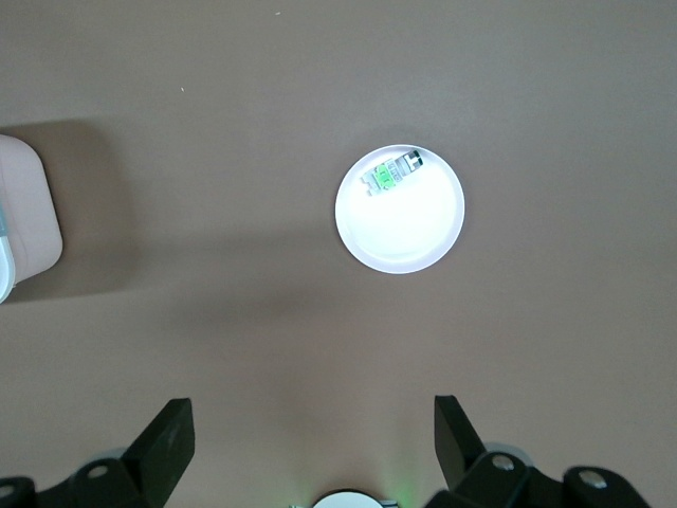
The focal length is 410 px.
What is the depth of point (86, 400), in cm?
67.5
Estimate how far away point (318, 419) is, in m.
0.676
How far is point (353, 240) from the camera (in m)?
0.604
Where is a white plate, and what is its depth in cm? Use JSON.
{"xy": [400, 230], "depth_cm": 60.5}
